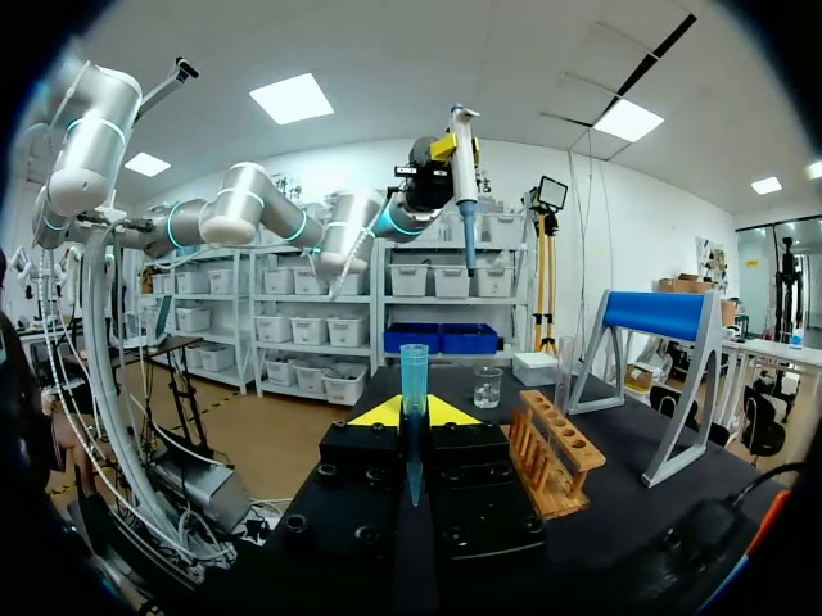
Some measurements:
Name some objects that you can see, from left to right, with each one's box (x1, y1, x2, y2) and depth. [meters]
white box: [176, 308, 211, 332], 2.173 m
white box: [176, 272, 209, 294], 2.164 m
white box: [200, 345, 235, 372], 2.231 m
white metal shelf: [256, 341, 371, 357], 2.066 m
white box: [257, 316, 293, 343], 2.074 m
white box: [263, 268, 294, 295], 2.140 m
white box: [265, 359, 297, 386], 2.151 m
white box: [290, 317, 329, 345], 2.092 m
white box: [293, 268, 329, 295], 2.139 m
white box: [294, 364, 328, 394], 2.079 m
white plastic bin: [322, 363, 367, 406], 1.940 m
white box: [328, 316, 369, 348], 2.094 m
blue plastic bin: [384, 323, 441, 354], 2.016 m
white box: [388, 264, 429, 296], 1.973 m
white box: [430, 266, 470, 298], 1.929 m
blue plastic bin: [442, 323, 498, 354], 1.939 m
white box: [477, 266, 514, 298], 1.933 m
white plastic bin: [484, 213, 524, 246], 1.967 m
wooden test tube rack: [509, 390, 605, 518], 0.312 m

